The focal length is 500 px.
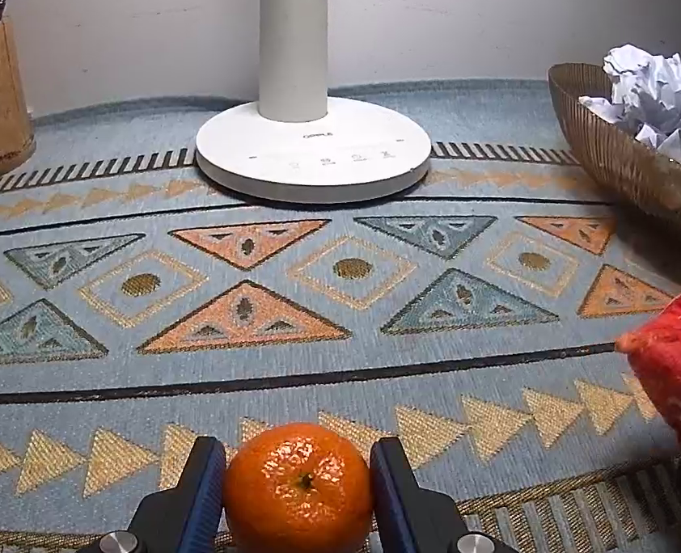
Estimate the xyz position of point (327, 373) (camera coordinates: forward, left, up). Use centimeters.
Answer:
(18.6, 0.5, -3.7)

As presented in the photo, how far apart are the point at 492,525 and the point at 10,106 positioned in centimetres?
40.0

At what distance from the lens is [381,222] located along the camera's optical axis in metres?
0.27

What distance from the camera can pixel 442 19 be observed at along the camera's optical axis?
38.9 centimetres

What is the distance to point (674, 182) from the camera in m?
0.22

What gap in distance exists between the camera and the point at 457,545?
0.08m

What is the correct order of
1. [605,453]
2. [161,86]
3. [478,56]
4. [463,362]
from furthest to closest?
[478,56] → [161,86] → [463,362] → [605,453]

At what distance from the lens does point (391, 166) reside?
29.3 cm

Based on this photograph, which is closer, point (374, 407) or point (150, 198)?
point (374, 407)

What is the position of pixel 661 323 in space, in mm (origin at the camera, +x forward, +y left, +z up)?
(141, -108, -13)

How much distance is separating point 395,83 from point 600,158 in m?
0.21

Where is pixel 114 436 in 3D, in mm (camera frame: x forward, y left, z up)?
(155, 79, -55)

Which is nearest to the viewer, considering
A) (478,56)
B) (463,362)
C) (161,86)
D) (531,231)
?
(463,362)

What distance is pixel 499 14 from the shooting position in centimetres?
39.1

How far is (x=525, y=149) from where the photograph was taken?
383 millimetres

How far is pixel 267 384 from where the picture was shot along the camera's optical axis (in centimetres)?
18.0

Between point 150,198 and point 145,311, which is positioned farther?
point 150,198

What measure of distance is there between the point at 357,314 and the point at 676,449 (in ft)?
0.50

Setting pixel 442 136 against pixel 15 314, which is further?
pixel 442 136

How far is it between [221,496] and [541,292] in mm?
188

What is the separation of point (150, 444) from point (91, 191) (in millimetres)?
202

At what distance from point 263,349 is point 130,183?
17.4 cm

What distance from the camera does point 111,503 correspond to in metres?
0.13
